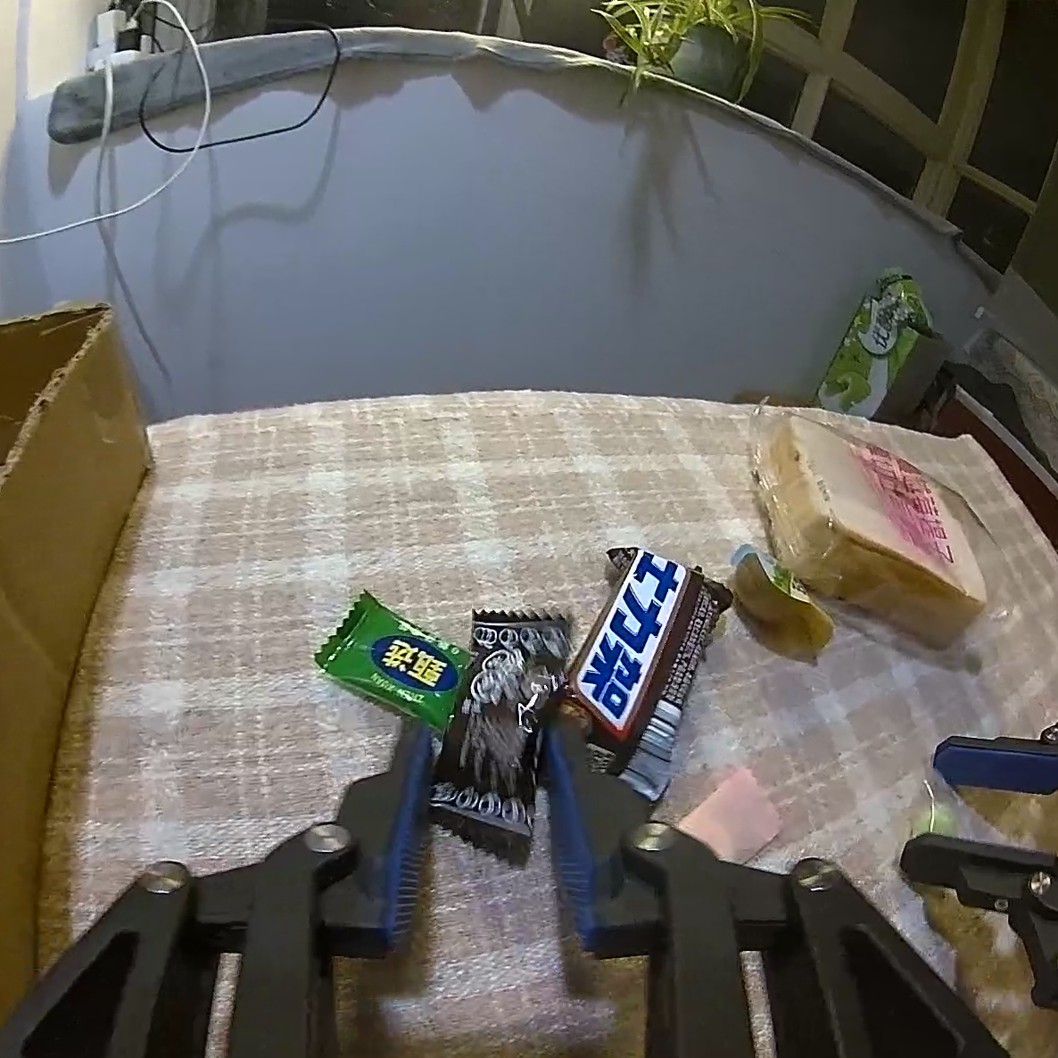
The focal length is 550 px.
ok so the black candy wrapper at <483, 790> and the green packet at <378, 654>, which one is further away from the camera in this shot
green packet
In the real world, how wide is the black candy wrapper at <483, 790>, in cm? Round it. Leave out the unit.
2
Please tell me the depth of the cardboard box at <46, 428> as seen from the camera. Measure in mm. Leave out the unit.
95
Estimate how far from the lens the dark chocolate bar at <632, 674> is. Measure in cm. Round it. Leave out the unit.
13
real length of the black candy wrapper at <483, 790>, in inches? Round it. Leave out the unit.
2
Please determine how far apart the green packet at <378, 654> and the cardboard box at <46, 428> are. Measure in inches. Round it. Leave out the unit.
4
